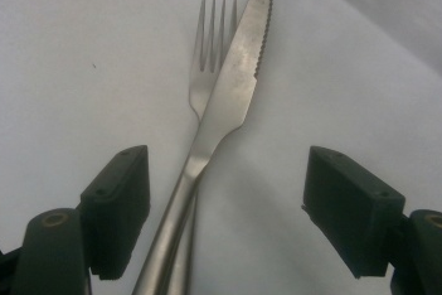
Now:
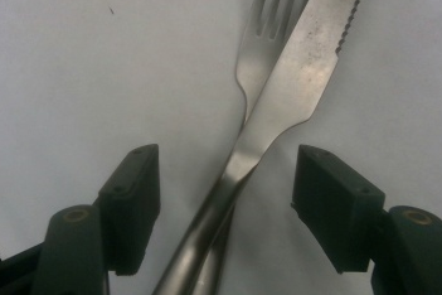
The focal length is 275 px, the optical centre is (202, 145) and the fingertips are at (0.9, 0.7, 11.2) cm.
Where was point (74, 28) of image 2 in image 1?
[66, 80]
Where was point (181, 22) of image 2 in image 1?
[146, 68]
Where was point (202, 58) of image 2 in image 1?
[163, 92]
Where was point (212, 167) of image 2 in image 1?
[176, 171]
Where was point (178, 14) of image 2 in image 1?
[143, 63]
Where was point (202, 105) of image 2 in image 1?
[165, 126]
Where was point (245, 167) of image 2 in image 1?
[199, 167]
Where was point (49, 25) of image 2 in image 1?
[47, 80]
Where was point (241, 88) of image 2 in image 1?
[194, 111]
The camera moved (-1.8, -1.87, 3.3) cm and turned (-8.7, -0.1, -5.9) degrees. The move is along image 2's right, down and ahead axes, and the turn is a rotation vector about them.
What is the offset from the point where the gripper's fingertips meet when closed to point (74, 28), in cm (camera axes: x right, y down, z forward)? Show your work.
In image 1: (66, 80)
Lens distortion: small
With the camera's turn undone = (66, 80) rotated by (8.7, 0.1, 5.9) degrees = (69, 19)
Parallax in y = 19 − 28 = -9 px, too small to triangulate
Depth by eye ≈ 12.7 cm
Right of the camera = (x − centre x) × depth / focal length = (74 − 202) × 12.7 / 275 = -5.9 cm
Down from the camera = (y − centre y) × depth / focal length = (28 − 145) × 12.7 / 275 = -5.4 cm
From the fingertips = (right, down, depth) − fingertips = (-5.9, -5.4, 12.7) − (0.9, 0.7, 11.2) = (-6.8, -6.1, 1.5) cm
Is that point where the fingertips would close? no
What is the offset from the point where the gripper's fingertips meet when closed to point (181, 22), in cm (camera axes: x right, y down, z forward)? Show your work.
In image 1: (146, 68)
Lens distortion: small
With the camera's turn undone = (146, 68) rotated by (8.7, 0.1, 5.9) degrees = (154, 15)
Parallax in x = 154 − 181 = -27 px
Pixels from centre = 154 − 202 = -48 px
Depth = (focal length × move right − pixels from centre × move ahead) / parallax = (275 × (-1.8) − (-48) × 3.3) / (-27) = (-495 − (-158.4)) / (-27) = -336.6 / (-27) = 12.5 cm
Right of the camera = (x − centre x) × depth / focal length = (181 − 202) × 12.5 / 275 = -1.0 cm
Down from the camera = (y − centre y) × depth / focal length = (22 − 145) × 12.5 / 275 = -5.6 cm
From the fingertips = (right, down, depth) − fingertips = (-1.0, -5.6, 12.5) − (0.9, 0.7, 11.2) = (-1.9, -6.3, 1.3) cm
Is that point where the fingertips would close? no
